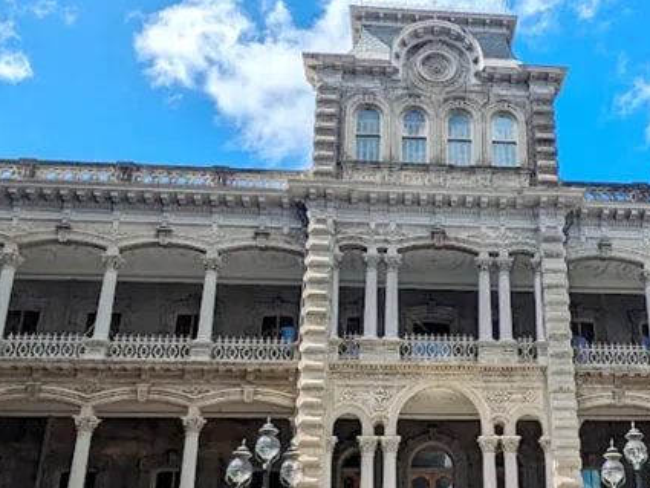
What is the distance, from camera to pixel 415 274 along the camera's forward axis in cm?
2263

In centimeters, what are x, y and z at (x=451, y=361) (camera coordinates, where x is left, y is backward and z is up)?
(-335, -1931, -309)

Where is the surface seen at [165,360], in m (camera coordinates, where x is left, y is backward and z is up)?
(4.16, -19.79, -3.08)

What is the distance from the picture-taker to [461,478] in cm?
2075

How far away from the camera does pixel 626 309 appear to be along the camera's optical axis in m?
23.5

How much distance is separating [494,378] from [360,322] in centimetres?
492

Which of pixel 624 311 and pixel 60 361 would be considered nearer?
pixel 60 361

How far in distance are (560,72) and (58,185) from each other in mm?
15233

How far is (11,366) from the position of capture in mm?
19732

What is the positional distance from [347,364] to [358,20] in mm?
11611

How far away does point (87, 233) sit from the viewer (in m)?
21.7

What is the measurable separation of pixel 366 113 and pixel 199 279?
720cm

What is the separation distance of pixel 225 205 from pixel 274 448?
33.8 ft

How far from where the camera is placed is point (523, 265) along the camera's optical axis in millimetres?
21080

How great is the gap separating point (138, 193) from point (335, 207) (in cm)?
565

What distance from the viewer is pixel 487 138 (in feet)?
73.5

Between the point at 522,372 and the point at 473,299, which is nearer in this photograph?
the point at 522,372

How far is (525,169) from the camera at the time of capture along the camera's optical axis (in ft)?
71.4

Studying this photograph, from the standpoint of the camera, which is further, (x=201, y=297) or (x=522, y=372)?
(x=201, y=297)

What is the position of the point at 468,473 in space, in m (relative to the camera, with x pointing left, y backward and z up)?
(-4.10, -20.74, -6.52)

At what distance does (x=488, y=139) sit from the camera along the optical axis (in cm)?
2239
